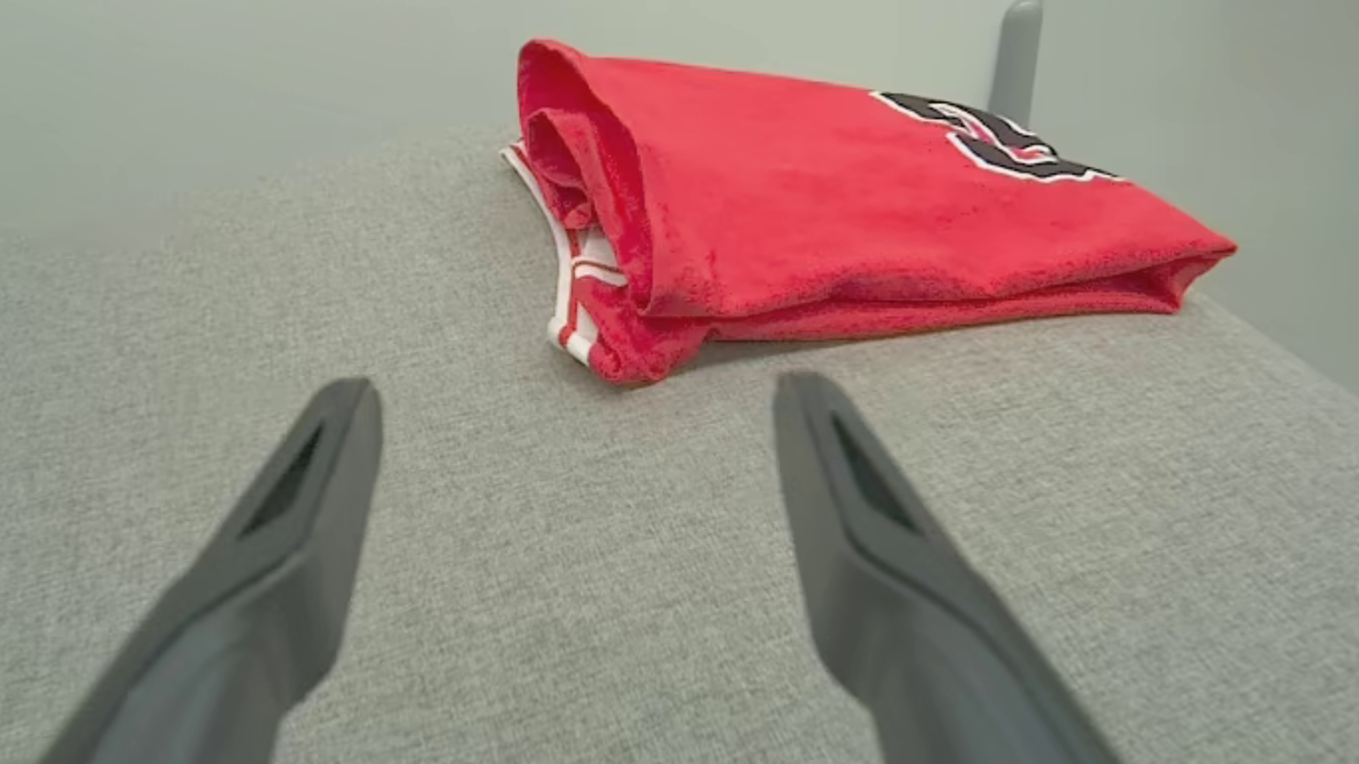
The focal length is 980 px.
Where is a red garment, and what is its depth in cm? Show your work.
Pixel: (784, 207)
Edge pixels: (542, 206), (1180, 300)
Apparent span = √((1180 - 542)² + (300 - 206)²) = 645 px
Real span ≈ 21.5 cm
Distance = focal length × real span / apparent span = 980 × 21.5 / 645 = 32.7 cm
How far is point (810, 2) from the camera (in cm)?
85.6
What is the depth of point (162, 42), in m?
0.712
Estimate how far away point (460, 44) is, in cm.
78.1
